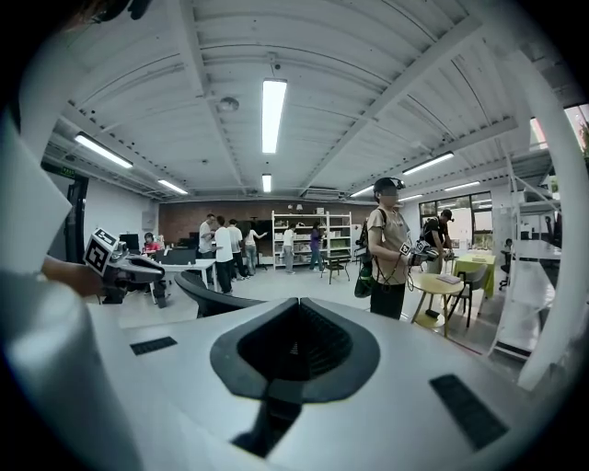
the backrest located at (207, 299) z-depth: 16.7 cm
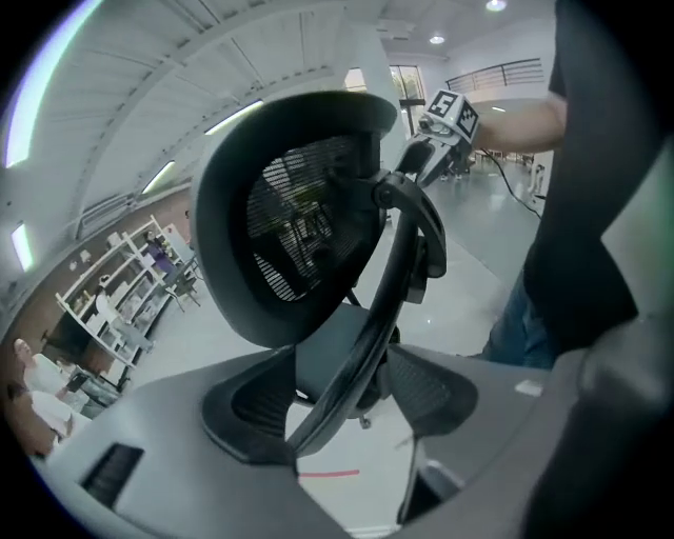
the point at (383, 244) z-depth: 214.8 cm
